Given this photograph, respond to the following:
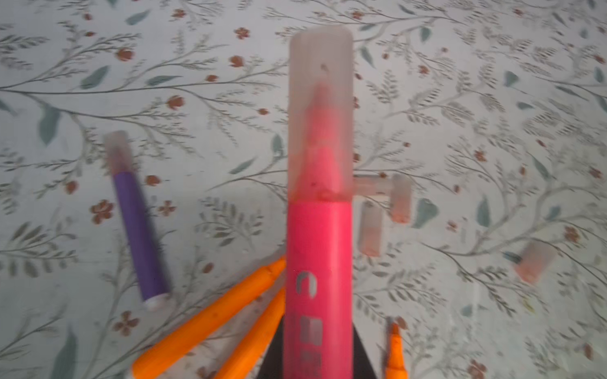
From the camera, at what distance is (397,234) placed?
23.6 centimetres

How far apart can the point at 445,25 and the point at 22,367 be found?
0.50 metres

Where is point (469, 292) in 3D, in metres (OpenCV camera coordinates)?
(0.136, 0.079, 0.225)

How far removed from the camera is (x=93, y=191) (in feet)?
0.72

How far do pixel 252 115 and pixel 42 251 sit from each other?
180 mm

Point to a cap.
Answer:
(320,114)

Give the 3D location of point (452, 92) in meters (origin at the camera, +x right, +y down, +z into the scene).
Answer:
(0.172, -0.105, 0.305)

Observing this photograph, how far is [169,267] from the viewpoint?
0.677ft

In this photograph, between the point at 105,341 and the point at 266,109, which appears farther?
the point at 266,109

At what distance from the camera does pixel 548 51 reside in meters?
0.36

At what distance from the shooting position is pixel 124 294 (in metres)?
0.20

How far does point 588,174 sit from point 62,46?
1.807 ft

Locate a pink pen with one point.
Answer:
(320, 266)

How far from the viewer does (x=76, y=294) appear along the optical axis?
0.636 ft

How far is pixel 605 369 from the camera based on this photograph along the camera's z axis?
0.22 m

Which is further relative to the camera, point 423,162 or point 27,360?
point 423,162

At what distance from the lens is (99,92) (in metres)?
0.25

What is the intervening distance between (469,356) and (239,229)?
0.642ft

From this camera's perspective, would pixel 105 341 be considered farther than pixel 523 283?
No
